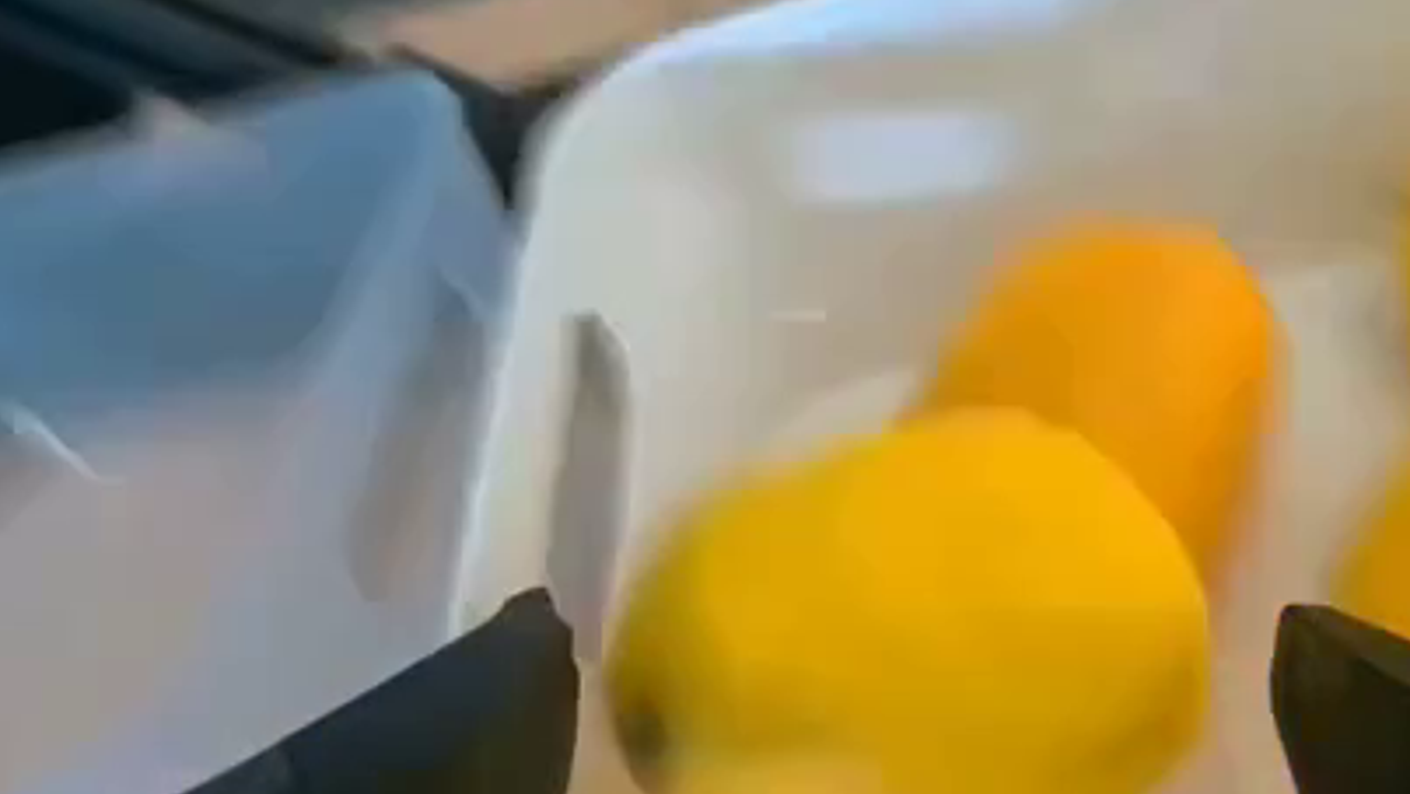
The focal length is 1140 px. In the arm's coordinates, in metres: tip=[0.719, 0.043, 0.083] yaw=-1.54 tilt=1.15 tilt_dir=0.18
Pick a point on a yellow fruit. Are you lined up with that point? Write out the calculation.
Yellow fruit: pixel (907, 662)
Spot straight below the gripper: (985, 735)
Error right in the image ≈ -0.007 m
Error up in the image ≈ 0.007 m
Image right, in the arm's axes = (cos(yaw), sin(yaw)) = (cos(-1.54), sin(-1.54)) = (0.031, -1.000)
Image up, in the arm's axes = (-sin(yaw), cos(yaw)) = (1.000, 0.031)
Move = error right · image right + error up · image up = -0.007 · (0.031, -1.000) + 0.007 · (1.000, 0.031) = (0.007, 0.007) m
New position = tip + move = (0.719, 0.043) + (0.007, 0.007) = (0.726, 0.050) m
Length of the move = √(0.007² + 0.007²) = 0.010 m
Lined up (within 0.02 m)? 0.010 < 0.02, so yes
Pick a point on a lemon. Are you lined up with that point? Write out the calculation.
Lemon: pixel (1117, 337)
Spot straight below the gripper: (985, 735)
Error right in the image ≈ 0.024 m
Error up in the image ≈ 0.061 m
Image right, in the arm's axes = (cos(yaw), sin(yaw)) = (cos(-1.54), sin(-1.54)) = (0.031, -1.000)
Image up, in the arm's axes = (-sin(yaw), cos(yaw)) = (1.000, 0.031)
Move = error right · image right + error up · image up = 0.024 · (0.031, -1.000) + 0.061 · (1.000, 0.031) = (0.062, -0.022) m
New position = tip + move = (0.719, 0.043) + (0.062, -0.022) = (0.781, 0.021) m
Length of the move = √(0.062² + (-0.022)²) = 0.066 m
Lined up (within 0.02 m)? 0.066 ≥ 0.02, so no
